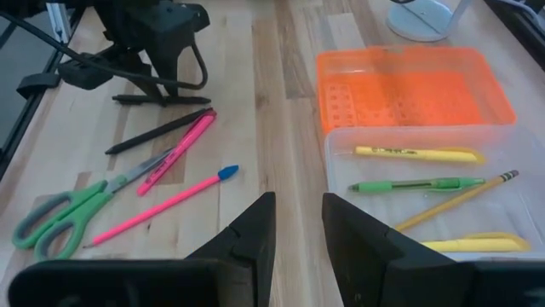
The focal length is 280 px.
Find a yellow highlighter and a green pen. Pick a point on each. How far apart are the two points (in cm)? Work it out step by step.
Yellow highlighter: pixel (456, 154), depth ≈ 30.3 cm
Green pen: pixel (441, 184), depth ≈ 29.1 cm
Offset across the image ≈ 4.0 cm
Depth offset = 30.3 - 29.1 = 1.2 cm
Distance = √(offset across the image² + depth offset²) = √(4.0² + 1.2²) = 4.2 cm
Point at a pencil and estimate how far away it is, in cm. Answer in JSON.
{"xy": [509, 175], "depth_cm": 29.4}
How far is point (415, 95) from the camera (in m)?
0.36
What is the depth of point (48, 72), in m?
0.44
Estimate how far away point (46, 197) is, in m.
0.32
